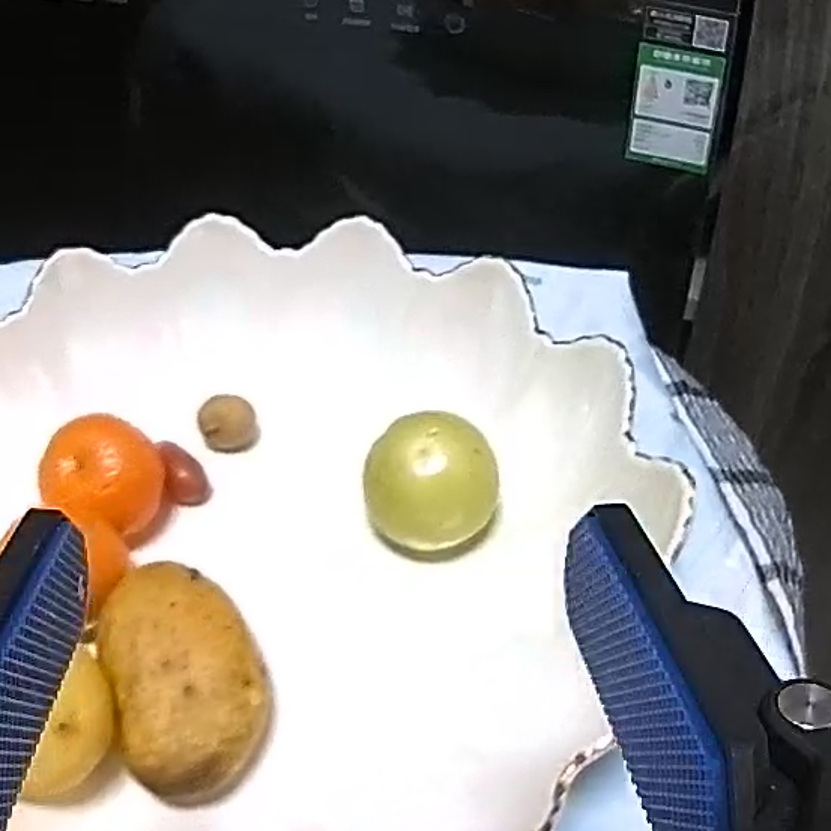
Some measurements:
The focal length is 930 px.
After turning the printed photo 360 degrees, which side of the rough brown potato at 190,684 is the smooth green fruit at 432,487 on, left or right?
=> right
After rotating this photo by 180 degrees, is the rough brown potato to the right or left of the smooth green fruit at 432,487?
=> right
